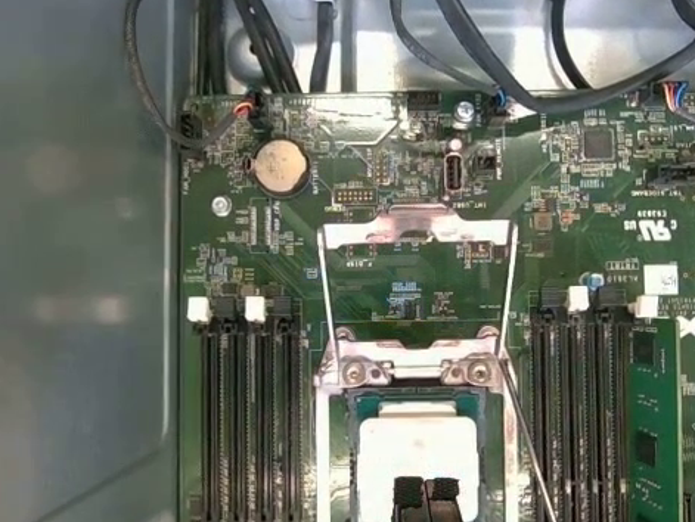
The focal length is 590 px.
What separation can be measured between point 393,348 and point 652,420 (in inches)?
3.64

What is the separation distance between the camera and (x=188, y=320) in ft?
0.74

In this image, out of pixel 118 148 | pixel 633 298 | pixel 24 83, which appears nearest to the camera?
pixel 24 83

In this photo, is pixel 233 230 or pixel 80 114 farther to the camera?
pixel 233 230

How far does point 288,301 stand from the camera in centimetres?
20.9

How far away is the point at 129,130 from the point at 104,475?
10.8 cm

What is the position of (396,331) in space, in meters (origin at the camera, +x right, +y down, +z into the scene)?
(0.019, 0.027, 0.222)

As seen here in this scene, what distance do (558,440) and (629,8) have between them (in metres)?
0.18

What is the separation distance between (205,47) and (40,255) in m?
0.14

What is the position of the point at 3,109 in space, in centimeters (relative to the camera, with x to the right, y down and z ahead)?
(-7.5, -3.3, 13.4)

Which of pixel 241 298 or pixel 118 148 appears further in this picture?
pixel 241 298

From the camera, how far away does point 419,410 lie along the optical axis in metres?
0.21

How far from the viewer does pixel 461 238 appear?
8.52 inches

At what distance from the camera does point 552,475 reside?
0.21 meters

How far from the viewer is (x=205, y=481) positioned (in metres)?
0.22

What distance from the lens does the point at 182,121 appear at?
22.7 centimetres

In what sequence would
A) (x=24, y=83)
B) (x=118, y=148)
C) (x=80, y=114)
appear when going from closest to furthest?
(x=24, y=83) → (x=80, y=114) → (x=118, y=148)

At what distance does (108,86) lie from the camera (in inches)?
7.24

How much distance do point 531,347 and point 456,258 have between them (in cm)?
4.4

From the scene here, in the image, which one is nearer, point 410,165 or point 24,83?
point 24,83

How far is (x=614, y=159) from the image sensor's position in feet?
0.72

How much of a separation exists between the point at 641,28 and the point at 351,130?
129 mm

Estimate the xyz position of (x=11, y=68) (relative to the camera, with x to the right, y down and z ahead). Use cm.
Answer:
(-7.5, -4.3, 13.7)
